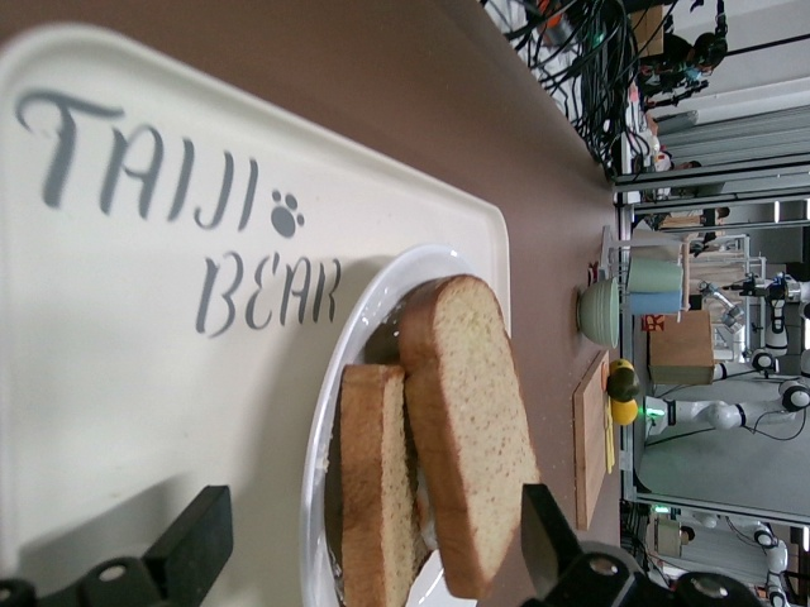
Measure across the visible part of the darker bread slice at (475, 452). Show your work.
True size: about 14.1 cm
Edges: (437, 281), (500, 565)
Apparent size = sqrt((500 - 437)^2 + (565 - 281)^2) = 291 px
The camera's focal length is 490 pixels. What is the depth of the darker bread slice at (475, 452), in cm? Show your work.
Depth = focal length * true size / apparent size = 490 * 14.1 / 291 = 23.7 cm
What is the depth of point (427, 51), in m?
0.331
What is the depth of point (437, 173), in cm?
34.3
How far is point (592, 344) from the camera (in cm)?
97.3
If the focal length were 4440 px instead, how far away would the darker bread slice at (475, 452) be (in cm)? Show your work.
Depth = focal length * true size / apparent size = 4440 * 14.1 / 291 = 215.1 cm
